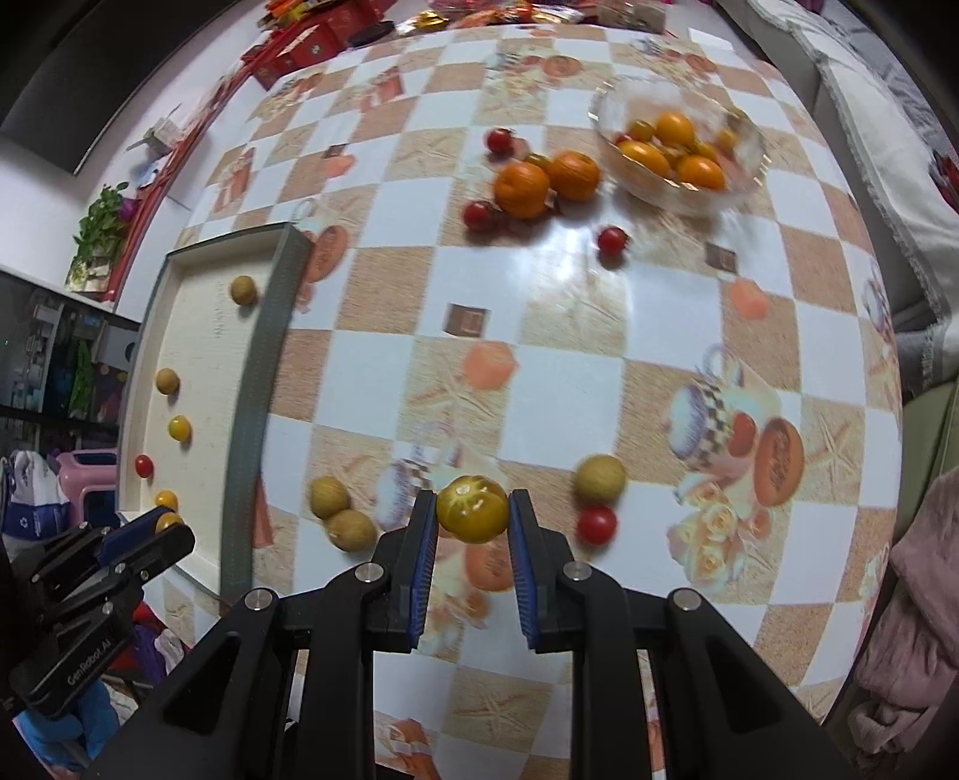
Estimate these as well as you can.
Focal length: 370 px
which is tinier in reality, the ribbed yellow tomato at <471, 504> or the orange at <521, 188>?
ribbed yellow tomato
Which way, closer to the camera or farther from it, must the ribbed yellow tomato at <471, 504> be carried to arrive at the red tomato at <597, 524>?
farther
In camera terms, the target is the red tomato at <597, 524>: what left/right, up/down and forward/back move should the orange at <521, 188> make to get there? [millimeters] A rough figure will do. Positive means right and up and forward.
[33, -190, -21]
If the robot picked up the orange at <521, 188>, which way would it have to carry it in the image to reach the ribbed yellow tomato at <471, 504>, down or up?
down
